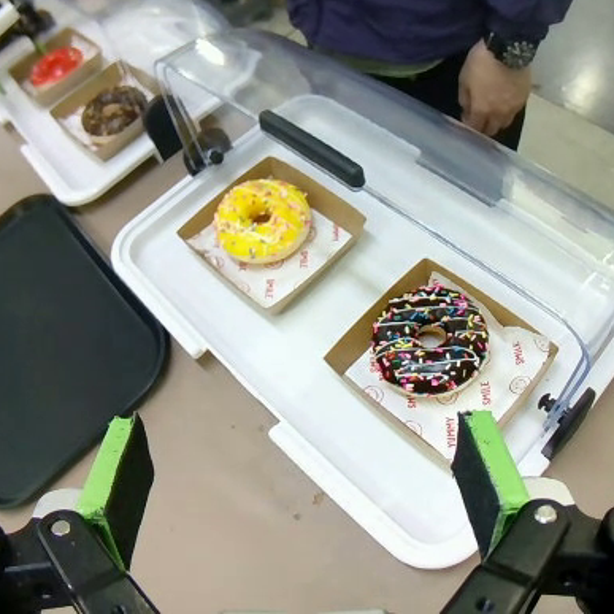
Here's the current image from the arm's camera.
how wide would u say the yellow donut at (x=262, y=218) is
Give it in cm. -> Approx. 9.6 cm
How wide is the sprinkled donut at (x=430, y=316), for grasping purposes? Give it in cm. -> Approx. 9.2 cm
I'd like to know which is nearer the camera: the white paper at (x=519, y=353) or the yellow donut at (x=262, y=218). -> The white paper
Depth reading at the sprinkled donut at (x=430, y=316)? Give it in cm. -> Approx. 45.3 cm
